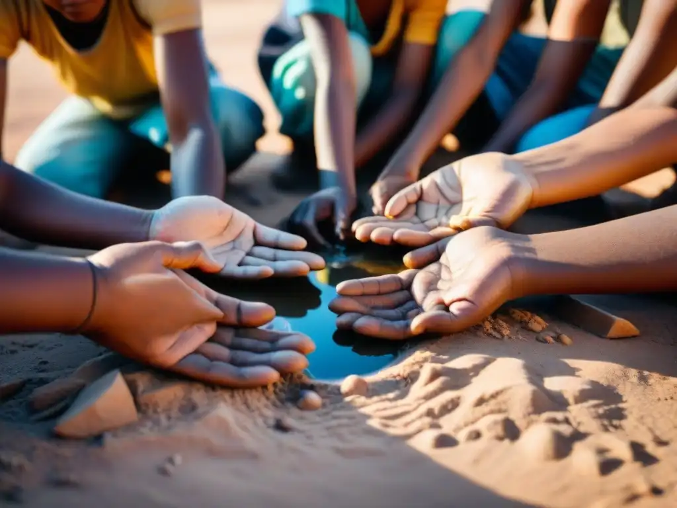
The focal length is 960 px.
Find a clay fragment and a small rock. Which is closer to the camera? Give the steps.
Clay fragment: pixel (594, 319), depth ≈ 80.1 cm
Small rock: pixel (99, 408), depth ≈ 64.7 cm
Comparison: 64.7 < 80.1
Answer: small rock
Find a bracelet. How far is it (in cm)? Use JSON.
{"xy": [92, 301], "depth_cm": 67.2}
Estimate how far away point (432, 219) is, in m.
0.932
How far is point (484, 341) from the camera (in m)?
0.775
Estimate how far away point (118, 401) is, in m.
0.655
